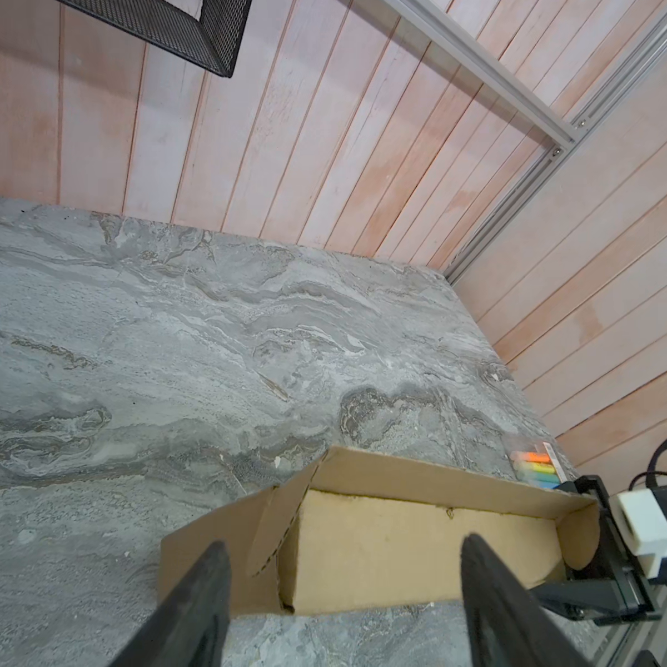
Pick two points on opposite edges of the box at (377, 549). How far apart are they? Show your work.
Actual span: about 7.5 cm
Edges: (370, 452), (382, 606)
Span in the image = sqrt((382 - 370)^2 + (606 - 452)^2) = 154 px
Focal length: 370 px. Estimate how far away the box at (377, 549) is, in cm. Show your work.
Distance from the camera = focal length * actual span / span in the image = 370 * 7.5 / 154 = 18.0 cm
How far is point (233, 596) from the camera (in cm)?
18.6
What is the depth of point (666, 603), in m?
0.644
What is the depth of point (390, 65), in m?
0.544
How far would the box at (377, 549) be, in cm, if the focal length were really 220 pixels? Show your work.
Distance from the camera = focal length * actual span / span in the image = 220 * 7.5 / 154 = 10.7 cm
